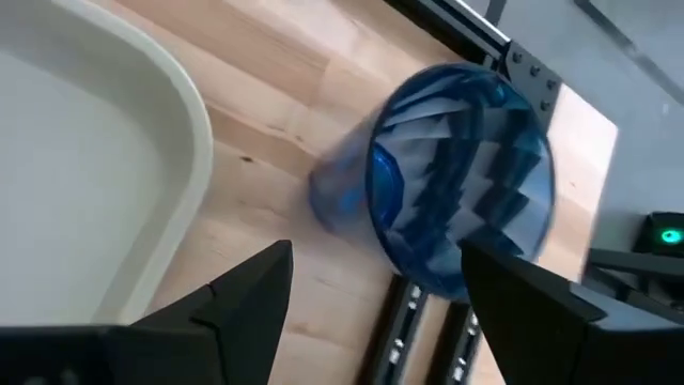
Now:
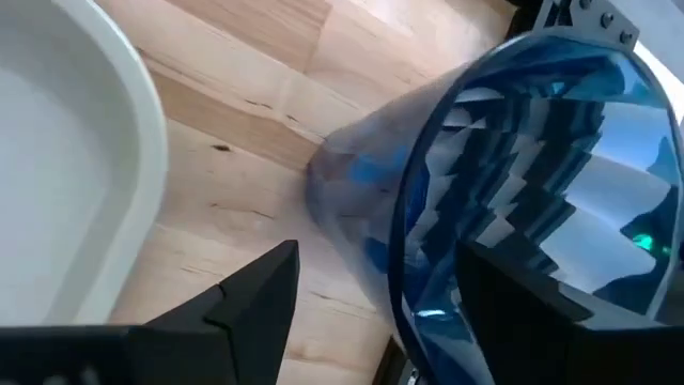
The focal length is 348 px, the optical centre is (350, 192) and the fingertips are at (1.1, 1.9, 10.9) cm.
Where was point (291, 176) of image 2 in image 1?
[297, 182]
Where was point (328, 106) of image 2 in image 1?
[326, 130]
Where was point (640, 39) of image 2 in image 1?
[565, 84]
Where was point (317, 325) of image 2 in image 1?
[319, 308]
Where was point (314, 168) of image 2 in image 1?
[316, 174]
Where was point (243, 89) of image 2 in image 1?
[263, 116]
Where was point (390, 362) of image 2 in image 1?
[378, 338]
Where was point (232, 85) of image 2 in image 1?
[255, 113]
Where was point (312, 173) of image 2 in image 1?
[315, 178]
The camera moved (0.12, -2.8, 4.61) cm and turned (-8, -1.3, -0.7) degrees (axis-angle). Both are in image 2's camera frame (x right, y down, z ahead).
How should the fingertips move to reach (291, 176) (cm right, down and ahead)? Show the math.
Match in image 1: (297, 182)
Lens distortion: small
With the camera's turn undone = (297, 182) rotated by (8, 1.3, 0.7) degrees = (305, 132)
Disparity in y = 132 - 176 = -44 px
Pixels from centre = 132 - 192 = -60 px
Depth = (focal length * move down - pixels from centre * move ahead) / disparity = (348 * (-2.8) - (-60) * 4.61) / (-44) = (-974.4 - (-276.6)) / (-44) = -697.8 / (-44) = 15.9 cm
Right of the camera = (x - centre x) * depth / focal length = (291 - 350) * 15.9 / 348 = -2.7 cm
Down from the camera = (y - centre y) * depth / focal length = (176 - 192) * 15.9 / 348 = -0.7 cm
Offset = (right, down, depth) - fingertips = (-2.7, -0.7, 15.9) - (1.1, 1.9, 10.9) = (-3.8, -2.6, 5.0) cm
Between the fingers? no
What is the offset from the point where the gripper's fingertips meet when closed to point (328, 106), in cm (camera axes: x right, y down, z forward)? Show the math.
Match in image 1: (326, 130)
Lens distortion: small
With the camera's turn undone = (326, 130) rotated by (8, 1.3, 0.7) degrees = (334, 78)
Disparity in y = 78 - 106 = -28 px
Pixels from centre = 78 - 192 = -114 px
Depth = (focal length * move down - pixels from centre * move ahead) / disparity = (348 * (-2.8) - (-114) * 4.61) / (-28) = (-974.4 - (-525.54)) / (-28) = -448.86 / (-28) = 16.0 cm
Right of the camera = (x - centre x) * depth / focal length = (328 - 350) * 16.0 / 348 = -1.0 cm
Down from the camera = (y - centre y) * depth / focal length = (106 - 192) * 16.0 / 348 = -4.0 cm
Offset = (right, down, depth) - fingertips = (-1.0, -4.0, 16.0) - (1.1, 1.9, 10.9) = (-2.1, -5.9, 5.1) cm
Between the fingers? no
